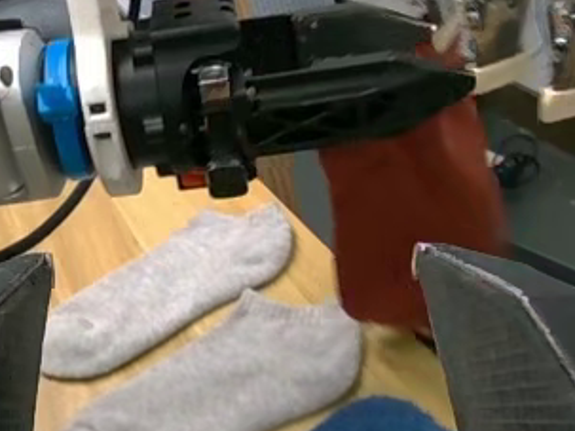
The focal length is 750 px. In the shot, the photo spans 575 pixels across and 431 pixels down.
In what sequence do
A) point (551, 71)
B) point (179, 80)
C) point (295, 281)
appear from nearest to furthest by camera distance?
point (179, 80) < point (551, 71) < point (295, 281)

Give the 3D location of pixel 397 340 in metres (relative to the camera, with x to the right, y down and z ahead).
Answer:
(0.058, 0.068, 0.416)

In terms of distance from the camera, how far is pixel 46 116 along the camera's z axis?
22.0cm

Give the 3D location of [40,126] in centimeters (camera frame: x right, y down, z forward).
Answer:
(-7.9, -2.8, 22.8)

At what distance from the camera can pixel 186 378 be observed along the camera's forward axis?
16.49 inches

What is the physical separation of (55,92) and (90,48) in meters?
0.017

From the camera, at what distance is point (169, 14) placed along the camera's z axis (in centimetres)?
23.5

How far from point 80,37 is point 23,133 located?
0.036 metres

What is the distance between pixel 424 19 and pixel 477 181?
0.210ft

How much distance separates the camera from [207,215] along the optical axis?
52.2cm

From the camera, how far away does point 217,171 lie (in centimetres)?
23.4

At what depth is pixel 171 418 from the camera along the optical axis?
1.311 feet

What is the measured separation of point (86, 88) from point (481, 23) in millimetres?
132

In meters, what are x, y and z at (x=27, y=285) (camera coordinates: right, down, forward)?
(-0.032, 0.009, 0.089)

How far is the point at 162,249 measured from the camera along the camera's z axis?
20.07 inches

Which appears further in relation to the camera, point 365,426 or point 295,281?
point 295,281

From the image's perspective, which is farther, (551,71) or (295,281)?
(295,281)

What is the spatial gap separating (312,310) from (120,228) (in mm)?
187

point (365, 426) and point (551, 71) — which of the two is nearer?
point (551, 71)

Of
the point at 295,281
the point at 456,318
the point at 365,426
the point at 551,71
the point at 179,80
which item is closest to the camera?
the point at 456,318

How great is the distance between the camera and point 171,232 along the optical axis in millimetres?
534

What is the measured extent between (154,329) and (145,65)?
0.848 ft

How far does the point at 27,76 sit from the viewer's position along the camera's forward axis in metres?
0.222
